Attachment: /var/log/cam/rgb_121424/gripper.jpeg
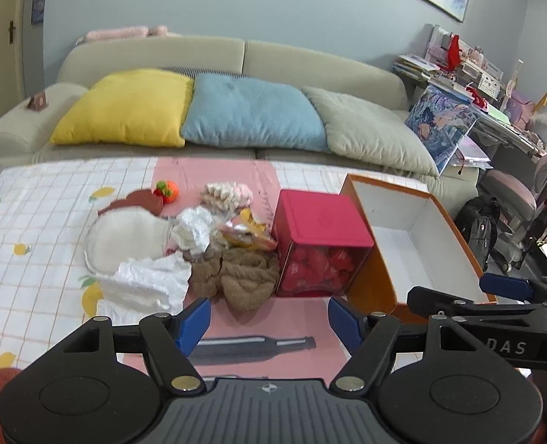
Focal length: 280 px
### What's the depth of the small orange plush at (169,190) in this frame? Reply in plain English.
I'd say 19.6 inches.

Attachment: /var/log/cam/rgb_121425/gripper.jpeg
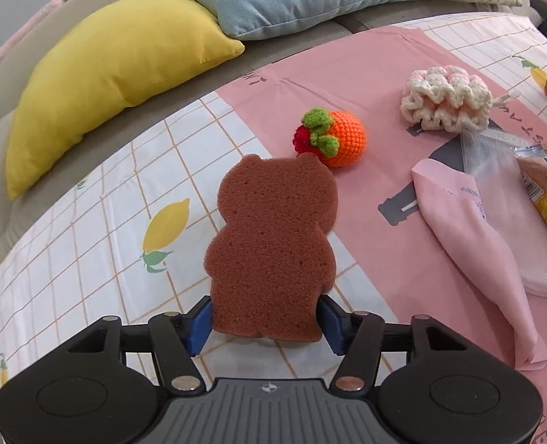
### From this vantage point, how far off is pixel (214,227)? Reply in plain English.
About 8.2 inches.

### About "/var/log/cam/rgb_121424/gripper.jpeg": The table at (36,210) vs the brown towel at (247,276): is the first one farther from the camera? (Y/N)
Y

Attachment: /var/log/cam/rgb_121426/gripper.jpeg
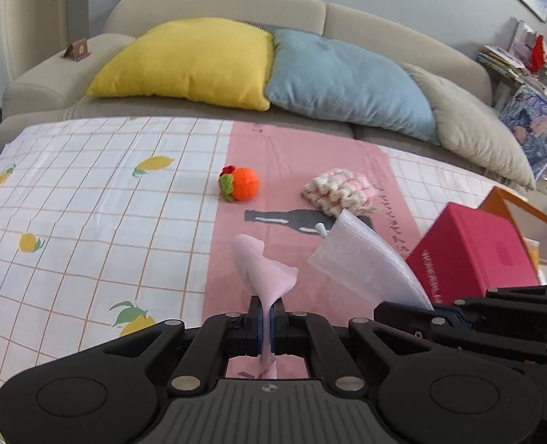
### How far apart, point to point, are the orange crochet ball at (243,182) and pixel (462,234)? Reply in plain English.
The distance is about 9.8 inches.

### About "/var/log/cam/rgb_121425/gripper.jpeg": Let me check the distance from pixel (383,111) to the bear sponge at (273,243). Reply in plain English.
That's roughly 6.8 inches.

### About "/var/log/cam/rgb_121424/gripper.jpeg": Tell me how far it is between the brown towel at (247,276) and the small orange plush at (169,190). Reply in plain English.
approx 9.9 inches

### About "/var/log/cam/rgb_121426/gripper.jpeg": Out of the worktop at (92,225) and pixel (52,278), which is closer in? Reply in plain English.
It looks like pixel (52,278) is nearer.

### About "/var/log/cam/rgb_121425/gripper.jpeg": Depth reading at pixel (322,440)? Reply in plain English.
Maybe 1.6 inches.

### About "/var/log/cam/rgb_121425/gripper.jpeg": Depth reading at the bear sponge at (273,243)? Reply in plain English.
That's 5.7 inches.

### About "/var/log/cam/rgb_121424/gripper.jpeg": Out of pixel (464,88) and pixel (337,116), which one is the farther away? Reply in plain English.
It would be pixel (464,88).

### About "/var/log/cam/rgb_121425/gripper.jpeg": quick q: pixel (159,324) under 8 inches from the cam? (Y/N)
Y

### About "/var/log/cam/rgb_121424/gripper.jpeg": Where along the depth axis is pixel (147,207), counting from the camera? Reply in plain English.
Approximately 18.2 inches.

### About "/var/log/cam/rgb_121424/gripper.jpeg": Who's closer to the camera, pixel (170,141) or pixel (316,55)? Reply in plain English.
Pixel (170,141).

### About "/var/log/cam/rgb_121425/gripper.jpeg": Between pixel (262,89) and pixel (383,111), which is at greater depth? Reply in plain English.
Pixel (262,89) is further away.

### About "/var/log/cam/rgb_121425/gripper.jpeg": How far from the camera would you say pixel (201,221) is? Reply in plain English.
The depth is 8.4 inches.

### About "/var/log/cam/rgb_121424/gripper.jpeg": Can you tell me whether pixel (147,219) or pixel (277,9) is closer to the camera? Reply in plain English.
Pixel (147,219) is closest.

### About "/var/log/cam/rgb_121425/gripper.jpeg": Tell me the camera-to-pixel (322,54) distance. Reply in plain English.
11.7 inches from the camera.

